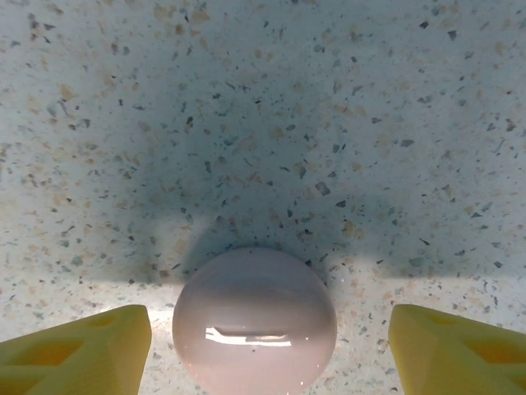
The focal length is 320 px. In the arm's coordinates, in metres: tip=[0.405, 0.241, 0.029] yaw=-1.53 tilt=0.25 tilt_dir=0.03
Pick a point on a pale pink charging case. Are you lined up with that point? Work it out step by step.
Pale pink charging case: at (255, 321)
Going straight down, the gripper lands at: (268, 320)
Offset right in the picture ≈ -0.004 m
Offset up in the picture ≈ 0.003 m
Picture right, in the arm's axes = (cos(yaw), sin(yaw)) = (cos(-1.53), sin(-1.53)) = (0.041, -0.999)
Picture up, in the arm's axes = (-sin(yaw), cos(yaw)) = (0.999, 0.041)
Move = offset right × picture right + offset up × picture up = -0.004 × (0.041, -0.999) + 0.003 × (0.999, 0.041) = (0.003, 0.004) m
New position = tip + move = (0.405, 0.241) + (0.003, 0.004) = (0.408, 0.245) m
Length of the move = √(0.003² + 0.004²) = 0.005 m
Lined up (within 0.02 m)? 0.005 < 0.02, so yes
